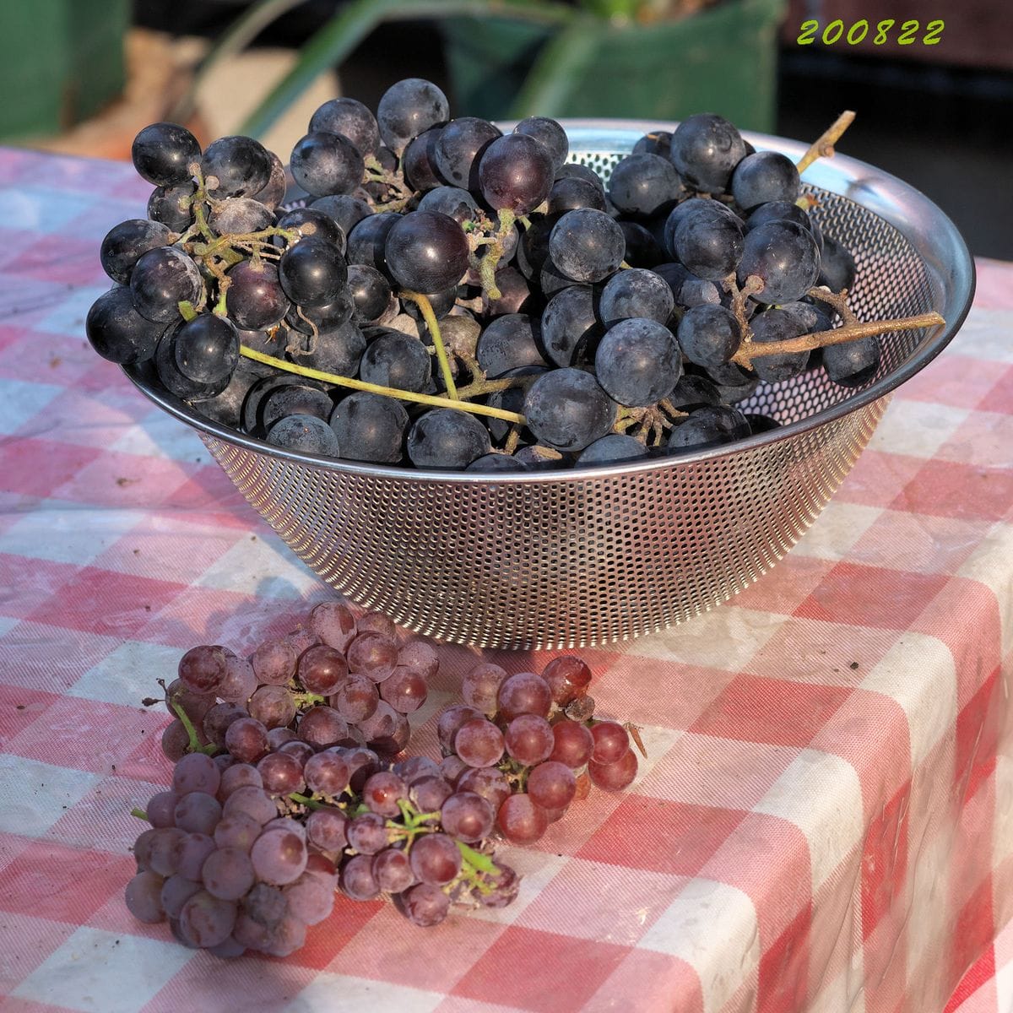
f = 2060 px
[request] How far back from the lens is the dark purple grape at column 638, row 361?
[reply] ~542mm
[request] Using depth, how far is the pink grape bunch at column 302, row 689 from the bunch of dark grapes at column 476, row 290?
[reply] ~142mm
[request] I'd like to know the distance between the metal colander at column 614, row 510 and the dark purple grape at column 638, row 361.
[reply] ~39mm
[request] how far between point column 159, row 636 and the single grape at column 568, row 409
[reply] ~158mm
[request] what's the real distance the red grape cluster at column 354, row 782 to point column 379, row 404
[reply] ~107mm
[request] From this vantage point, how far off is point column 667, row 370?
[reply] ~546mm
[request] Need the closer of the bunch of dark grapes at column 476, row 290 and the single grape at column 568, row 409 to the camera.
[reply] The single grape
